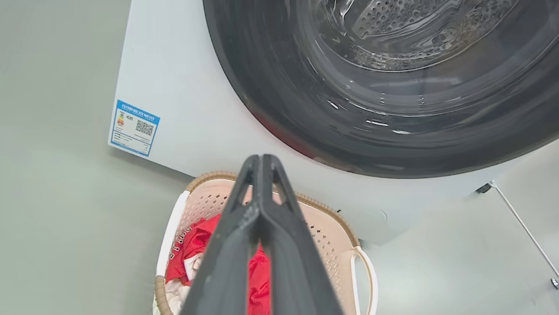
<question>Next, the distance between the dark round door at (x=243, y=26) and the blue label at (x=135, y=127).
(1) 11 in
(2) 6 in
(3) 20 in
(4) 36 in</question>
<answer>(1) 11 in</answer>
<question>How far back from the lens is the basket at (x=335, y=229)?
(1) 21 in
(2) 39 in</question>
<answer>(1) 21 in</answer>
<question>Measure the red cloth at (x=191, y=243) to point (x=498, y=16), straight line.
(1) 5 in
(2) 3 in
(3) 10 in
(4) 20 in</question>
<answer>(4) 20 in</answer>
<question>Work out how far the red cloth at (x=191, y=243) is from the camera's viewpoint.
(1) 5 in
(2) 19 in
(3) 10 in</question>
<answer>(2) 19 in</answer>
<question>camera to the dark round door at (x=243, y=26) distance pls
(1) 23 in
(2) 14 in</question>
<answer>(2) 14 in</answer>
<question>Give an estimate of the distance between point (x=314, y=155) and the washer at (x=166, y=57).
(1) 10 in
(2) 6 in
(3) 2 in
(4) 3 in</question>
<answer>(1) 10 in</answer>
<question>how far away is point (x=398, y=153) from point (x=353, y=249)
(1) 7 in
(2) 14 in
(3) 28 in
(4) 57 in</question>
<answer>(1) 7 in</answer>
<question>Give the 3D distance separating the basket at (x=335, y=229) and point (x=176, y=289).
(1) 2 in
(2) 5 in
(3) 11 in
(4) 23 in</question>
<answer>(3) 11 in</answer>
